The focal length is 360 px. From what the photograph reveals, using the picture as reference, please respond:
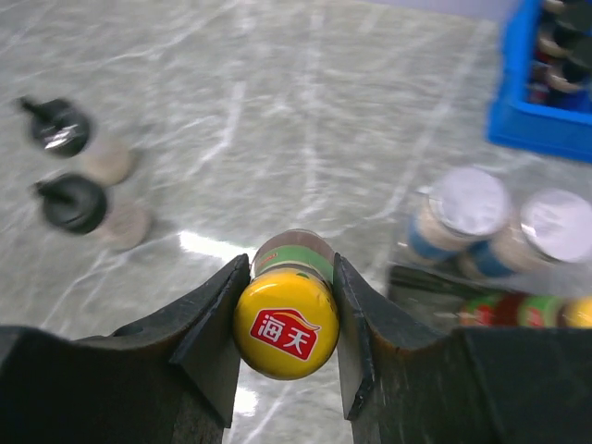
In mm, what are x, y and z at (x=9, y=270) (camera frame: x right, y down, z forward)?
(-377, 65, 462)

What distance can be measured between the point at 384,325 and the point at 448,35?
539 millimetres

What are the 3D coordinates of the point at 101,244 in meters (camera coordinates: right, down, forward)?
(-0.258, 0.031, 0.462)

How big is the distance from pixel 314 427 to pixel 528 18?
0.51 m

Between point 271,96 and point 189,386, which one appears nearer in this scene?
point 189,386

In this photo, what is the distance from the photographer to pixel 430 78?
48.6 centimetres

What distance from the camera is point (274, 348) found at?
0.361 feet

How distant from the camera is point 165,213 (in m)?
0.47

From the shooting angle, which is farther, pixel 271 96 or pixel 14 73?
pixel 14 73

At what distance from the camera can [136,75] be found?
1.719 feet

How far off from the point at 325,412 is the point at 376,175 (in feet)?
0.92

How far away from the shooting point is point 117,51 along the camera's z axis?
53.7 cm

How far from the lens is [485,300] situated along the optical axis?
35.0 cm

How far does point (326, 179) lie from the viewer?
0.46m

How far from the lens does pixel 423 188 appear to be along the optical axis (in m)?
0.45

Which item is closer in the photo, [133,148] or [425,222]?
[425,222]

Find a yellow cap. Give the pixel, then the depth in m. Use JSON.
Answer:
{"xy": [286, 319], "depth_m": 0.109}
